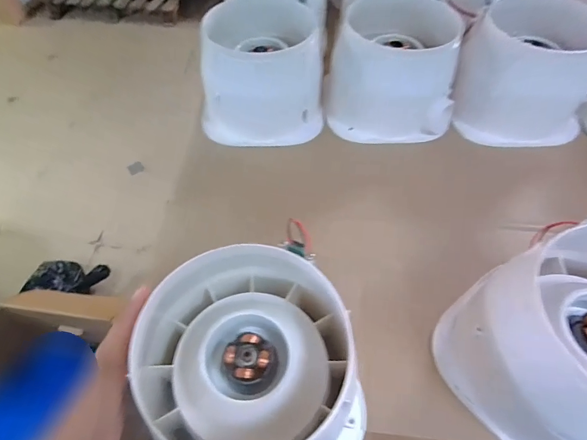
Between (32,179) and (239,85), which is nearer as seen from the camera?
(239,85)

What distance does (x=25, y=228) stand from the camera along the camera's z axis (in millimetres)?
1819

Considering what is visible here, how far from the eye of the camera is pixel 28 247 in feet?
6.127

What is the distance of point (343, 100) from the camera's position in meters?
0.417

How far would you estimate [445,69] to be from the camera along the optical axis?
1.276 feet

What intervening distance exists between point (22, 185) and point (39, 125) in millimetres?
326

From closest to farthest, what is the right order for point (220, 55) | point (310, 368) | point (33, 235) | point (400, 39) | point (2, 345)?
point (310, 368) < point (220, 55) < point (400, 39) < point (2, 345) < point (33, 235)

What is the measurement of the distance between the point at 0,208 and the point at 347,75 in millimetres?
2019

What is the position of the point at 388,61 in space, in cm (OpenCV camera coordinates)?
(9.5, -15.9, 39.1)

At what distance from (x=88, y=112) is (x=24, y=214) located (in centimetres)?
61.5

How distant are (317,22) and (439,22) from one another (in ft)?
0.458

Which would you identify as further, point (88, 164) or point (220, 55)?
point (88, 164)

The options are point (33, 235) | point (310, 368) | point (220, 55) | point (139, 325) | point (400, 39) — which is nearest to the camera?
point (139, 325)

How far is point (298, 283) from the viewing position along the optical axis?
26.7 cm

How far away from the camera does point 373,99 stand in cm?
40.9

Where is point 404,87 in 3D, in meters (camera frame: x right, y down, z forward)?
(0.113, -0.136, 0.399)

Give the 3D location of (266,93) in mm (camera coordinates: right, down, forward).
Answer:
(-28, -128, 388)

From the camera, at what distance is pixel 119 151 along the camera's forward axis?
76.87 inches

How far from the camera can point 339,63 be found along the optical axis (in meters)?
0.406

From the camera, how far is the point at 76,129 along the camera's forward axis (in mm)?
2023

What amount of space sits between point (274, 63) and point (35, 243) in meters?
1.985

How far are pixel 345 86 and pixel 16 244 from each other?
2.007 meters

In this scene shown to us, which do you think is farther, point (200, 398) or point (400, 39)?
point (400, 39)
